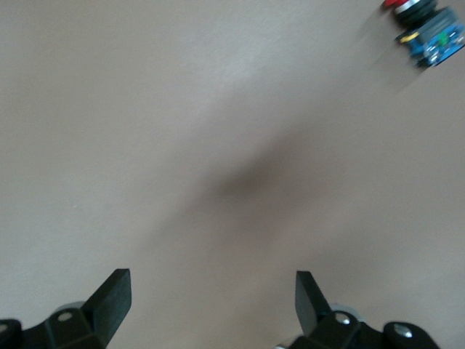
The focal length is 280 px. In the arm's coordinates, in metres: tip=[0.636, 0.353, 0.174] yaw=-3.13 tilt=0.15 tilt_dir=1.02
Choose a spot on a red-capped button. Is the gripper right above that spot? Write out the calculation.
Red-capped button: pixel (415, 11)
Going straight down, the gripper lands at: (235, 190)
Offset right in the image ≈ 0.169 m
Offset up in the image ≈ 0.179 m
Image right, in the arm's axes = (cos(yaw), sin(yaw)) = (cos(-3.13), sin(-3.13)) = (-1.000, -0.012)
Image up, in the arm's axes = (-sin(yaw), cos(yaw)) = (0.012, -1.000)
Move = offset right × image right + offset up × image up = 0.169 × (-1.000, -0.012) + 0.179 × (0.012, -1.000) = (-0.167, -0.181) m
Target = tip + move = (0.636, 0.353) + (-0.167, -0.181) = (0.469, 0.172) m
Distance to move = √((-0.167)² + (-0.181)²) = 0.246 m
Lined up (within 0.02 m)? 0.246 ≥ 0.02, so no
